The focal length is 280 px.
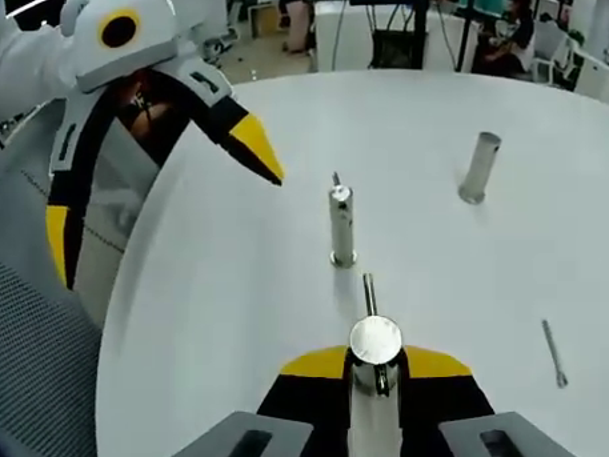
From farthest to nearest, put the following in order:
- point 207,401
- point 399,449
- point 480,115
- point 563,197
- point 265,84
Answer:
1. point 265,84
2. point 480,115
3. point 563,197
4. point 207,401
5. point 399,449

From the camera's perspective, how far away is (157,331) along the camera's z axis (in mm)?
181

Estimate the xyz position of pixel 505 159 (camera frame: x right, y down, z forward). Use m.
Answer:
(0.228, -0.082, 0.260)

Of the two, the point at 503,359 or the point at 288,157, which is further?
the point at 288,157

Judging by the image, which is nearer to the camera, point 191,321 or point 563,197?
point 191,321

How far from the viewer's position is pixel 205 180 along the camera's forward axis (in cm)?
29.2

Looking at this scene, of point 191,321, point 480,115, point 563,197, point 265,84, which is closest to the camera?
point 191,321

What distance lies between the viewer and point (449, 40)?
143.5 cm

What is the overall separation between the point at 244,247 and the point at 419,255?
13.5cm

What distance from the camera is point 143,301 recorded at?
200mm

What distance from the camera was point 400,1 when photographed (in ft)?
1.587

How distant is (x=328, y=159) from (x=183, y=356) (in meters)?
0.226

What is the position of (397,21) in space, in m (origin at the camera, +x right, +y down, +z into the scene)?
(0.545, -1.385, 1.445)

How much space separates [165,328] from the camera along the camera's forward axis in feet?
0.599

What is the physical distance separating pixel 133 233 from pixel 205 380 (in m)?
0.174

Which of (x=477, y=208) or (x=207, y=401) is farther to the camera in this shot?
(x=477, y=208)

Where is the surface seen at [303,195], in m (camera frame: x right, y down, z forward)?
(-0.001, -0.030, 0.255)

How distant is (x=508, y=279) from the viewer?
0.544 ft

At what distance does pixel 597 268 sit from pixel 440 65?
199.6 cm

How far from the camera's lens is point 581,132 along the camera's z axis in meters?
0.299

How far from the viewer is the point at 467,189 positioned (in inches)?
8.65

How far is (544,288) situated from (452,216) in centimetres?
10.0

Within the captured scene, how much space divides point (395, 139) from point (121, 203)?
0.332 metres
